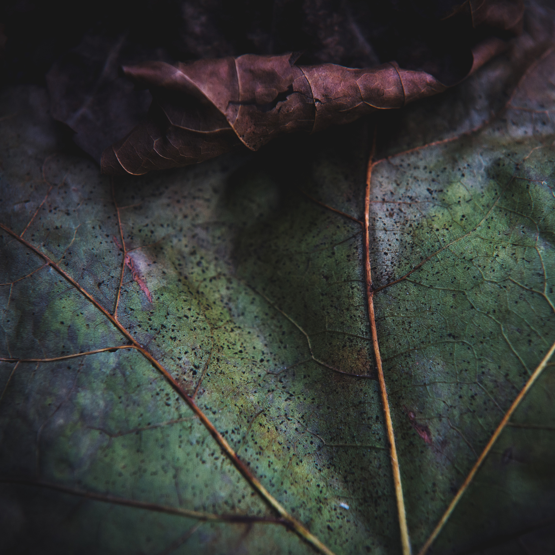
i need the depth for the brown leaf fragment @ (x=251, y=106)
[1] 44mm [2] 85mm
-> 2
Camera-to-spot at pixel (x=359, y=161) range?
[1] 154mm [2] 251mm [3] 95mm
-> 3
What's the depth of the spot at pixel (x=470, y=435) in this frame?
[1] 52mm [2] 80mm
-> 2
Can you estimate how far the spot at pixel (x=251, y=177) is from the brown leaf fragment @ (x=251, y=106)?
[1] 16mm [2] 29mm
-> 1
distance camera the spot at pixel (x=15, y=33)
[1] 143mm [2] 302mm [3] 208mm [4] 98mm
-> 4
How far from the camera would you say the spot at pixel (x=251, y=177) is?
[1] 636mm [2] 182mm [3] 341mm [4] 98mm
-> 4
